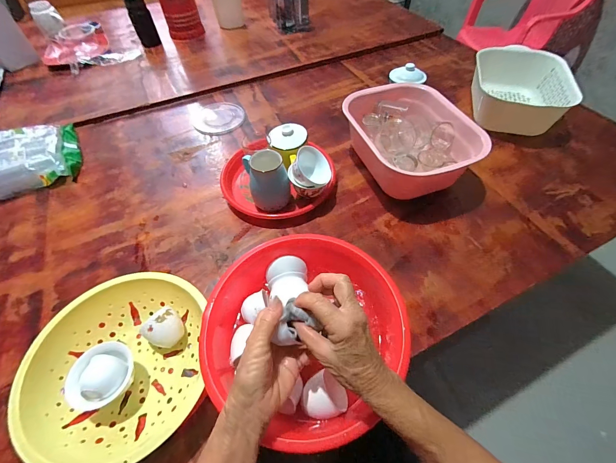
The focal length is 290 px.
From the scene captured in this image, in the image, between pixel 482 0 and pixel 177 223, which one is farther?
pixel 482 0

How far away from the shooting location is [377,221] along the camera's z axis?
0.592 m

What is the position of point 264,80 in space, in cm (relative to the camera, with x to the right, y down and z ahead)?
(-14.1, -48.8, 93.0)

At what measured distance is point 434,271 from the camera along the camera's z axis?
523mm

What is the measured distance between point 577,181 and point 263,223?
2.276 ft

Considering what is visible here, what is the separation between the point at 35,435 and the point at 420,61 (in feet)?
4.151

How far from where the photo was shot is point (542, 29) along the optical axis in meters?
1.221

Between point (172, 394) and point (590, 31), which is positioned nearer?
point (172, 394)

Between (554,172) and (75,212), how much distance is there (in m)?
1.081

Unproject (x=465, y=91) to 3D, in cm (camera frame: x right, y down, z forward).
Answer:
(45.4, -40.2, 82.4)

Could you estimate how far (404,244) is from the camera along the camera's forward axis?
55.7cm

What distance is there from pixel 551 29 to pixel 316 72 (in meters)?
1.112

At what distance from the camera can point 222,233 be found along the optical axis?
1.936 feet

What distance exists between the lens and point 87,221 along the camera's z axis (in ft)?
2.022

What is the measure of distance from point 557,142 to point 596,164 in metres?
0.090

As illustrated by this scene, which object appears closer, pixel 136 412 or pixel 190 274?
pixel 136 412

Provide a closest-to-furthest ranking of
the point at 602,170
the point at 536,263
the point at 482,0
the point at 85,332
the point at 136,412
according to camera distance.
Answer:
the point at 136,412
the point at 85,332
the point at 536,263
the point at 602,170
the point at 482,0

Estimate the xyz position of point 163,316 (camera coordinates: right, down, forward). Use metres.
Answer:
(-0.218, 0.129, 0.434)

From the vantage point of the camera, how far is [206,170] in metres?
0.703

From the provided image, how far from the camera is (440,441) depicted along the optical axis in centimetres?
26.6

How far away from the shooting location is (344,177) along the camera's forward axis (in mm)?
668

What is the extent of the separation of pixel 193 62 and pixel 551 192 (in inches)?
44.77

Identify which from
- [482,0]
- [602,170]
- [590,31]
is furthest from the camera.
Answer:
[482,0]
